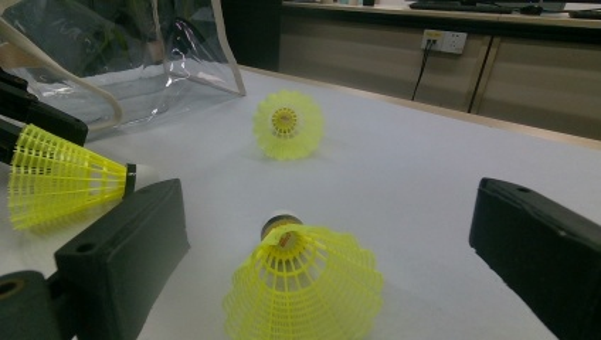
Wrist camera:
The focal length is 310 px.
Query: If the photo were rotated 360 degrees, which side would the wall socket end up on, right or left? Format: JSON
Result: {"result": "right"}
Query: If the yellow shuttlecock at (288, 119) and the wall socket were lined up directly in front of the lens without changing how far each is from it, which would be at least partly hidden, the wall socket or the yellow shuttlecock? Format: JSON
Result: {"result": "the wall socket"}
Query: Someone behind the camera is looking at the wall socket. Which way should they turn their head to see the yellow shuttlecock, right or left? Format: JSON
Result: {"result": "left"}
